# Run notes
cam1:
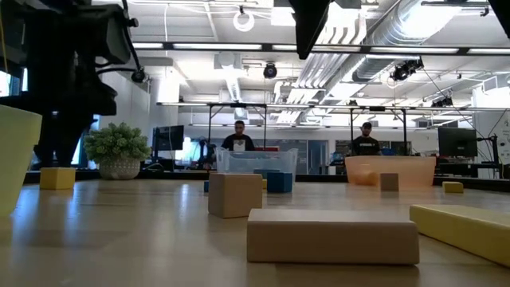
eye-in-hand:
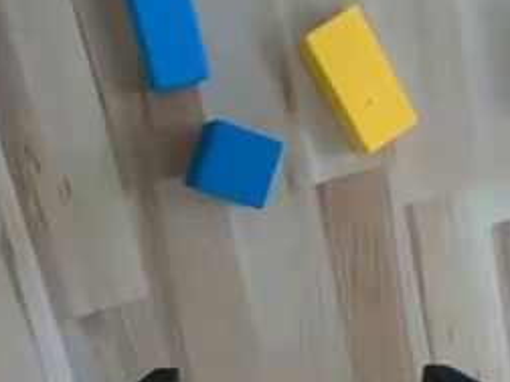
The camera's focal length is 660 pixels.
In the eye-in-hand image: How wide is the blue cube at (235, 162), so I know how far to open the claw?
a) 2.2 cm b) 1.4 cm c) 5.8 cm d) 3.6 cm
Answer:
d) 3.6 cm
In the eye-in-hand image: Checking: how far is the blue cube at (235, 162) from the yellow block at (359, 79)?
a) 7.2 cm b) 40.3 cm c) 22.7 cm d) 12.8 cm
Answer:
a) 7.2 cm
